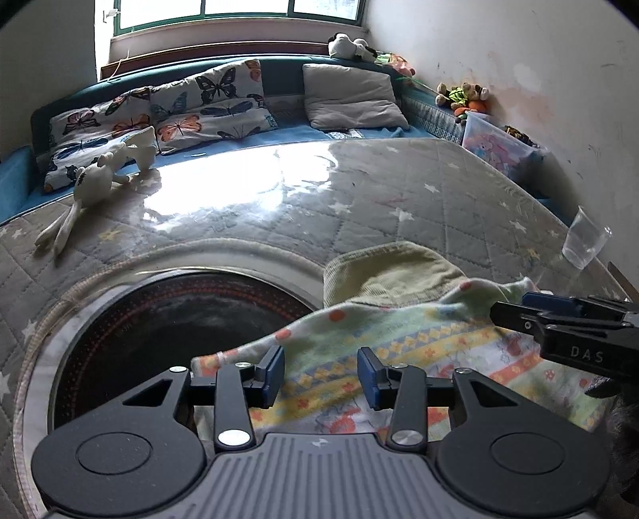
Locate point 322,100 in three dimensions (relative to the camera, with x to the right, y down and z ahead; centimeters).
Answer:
(0.3, -102.6, 147.2)

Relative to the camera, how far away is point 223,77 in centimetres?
116.5

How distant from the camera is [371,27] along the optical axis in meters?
1.861

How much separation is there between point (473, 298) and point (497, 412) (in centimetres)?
16.2

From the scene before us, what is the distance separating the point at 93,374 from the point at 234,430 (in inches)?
6.83

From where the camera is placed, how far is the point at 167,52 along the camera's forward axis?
1170 millimetres

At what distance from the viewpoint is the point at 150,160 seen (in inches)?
13.72

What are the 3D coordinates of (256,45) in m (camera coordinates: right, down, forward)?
(-0.413, -1.493, 1.413)

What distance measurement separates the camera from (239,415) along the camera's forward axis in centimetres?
7.0

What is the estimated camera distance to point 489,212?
1.184 feet

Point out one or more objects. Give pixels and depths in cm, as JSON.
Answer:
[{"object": "olive-green garment", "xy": [383, 272], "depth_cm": 23.7}, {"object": "colourful patterned cloth", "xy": [399, 351], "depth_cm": 17.6}, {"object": "quilted grey star cover", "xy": [360, 200], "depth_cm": 33.0}, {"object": "white plush rabbit", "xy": [88, 188], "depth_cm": 25.7}, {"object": "round dark inset", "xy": [172, 319], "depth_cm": 20.0}]

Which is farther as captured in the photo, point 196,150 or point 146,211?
point 196,150

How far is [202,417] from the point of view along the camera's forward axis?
147 millimetres

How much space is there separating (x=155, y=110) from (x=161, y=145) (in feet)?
0.827

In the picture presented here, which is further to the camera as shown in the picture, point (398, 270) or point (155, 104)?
point (155, 104)

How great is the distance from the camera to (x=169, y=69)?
1.075 meters

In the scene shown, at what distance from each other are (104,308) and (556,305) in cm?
36.5

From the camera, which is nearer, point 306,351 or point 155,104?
point 306,351
